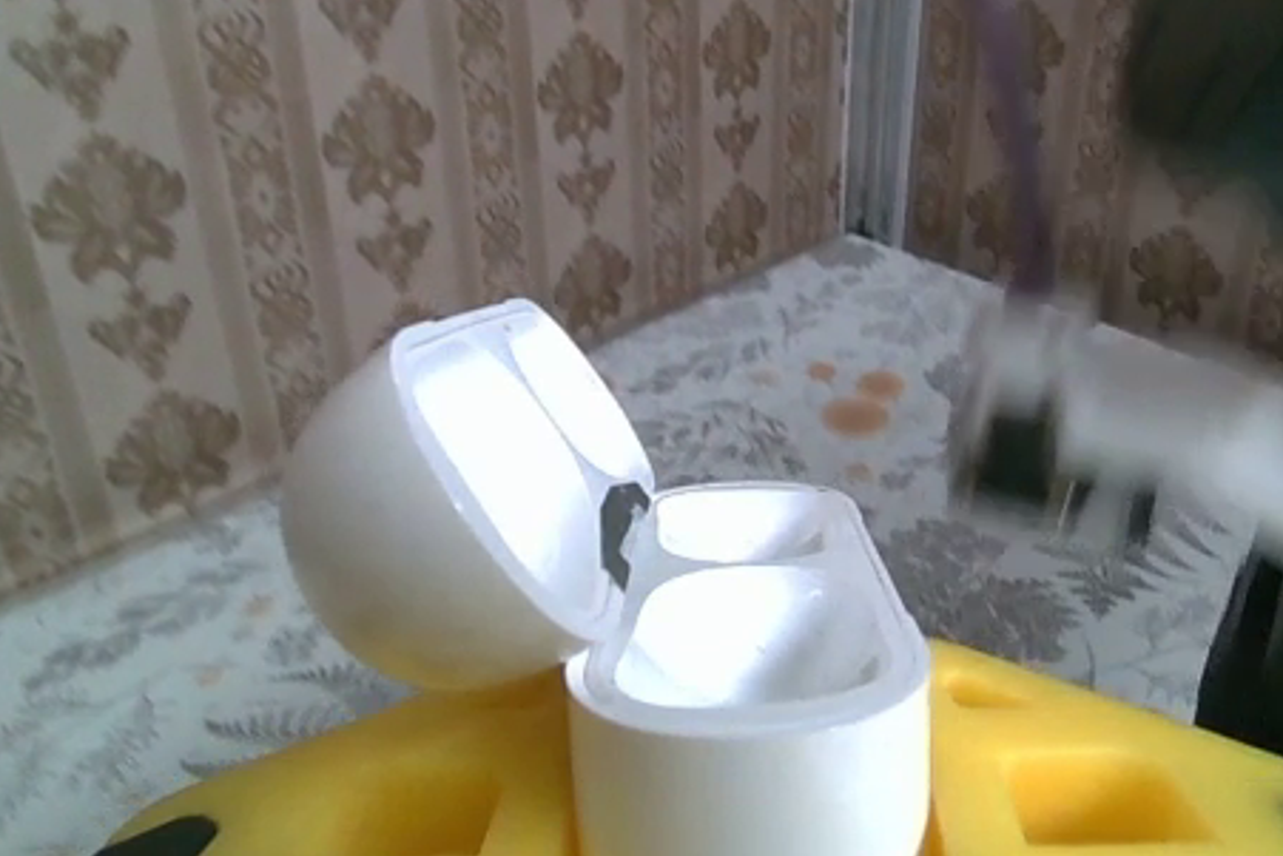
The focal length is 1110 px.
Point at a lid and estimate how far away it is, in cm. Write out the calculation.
Location: (470, 482)
Edge pixels: (385, 346), (546, 666)
Apparent size = sqrt((546 - 385)**2 + (666 - 346)**2) = 358 px
Actual size ~ 2.0 cm
Depth = focal length * actual size / apparent size = 1110 * 2.0 / 358 = 6.2 cm
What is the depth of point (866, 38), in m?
0.876
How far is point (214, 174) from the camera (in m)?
0.552
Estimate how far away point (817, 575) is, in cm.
7.9
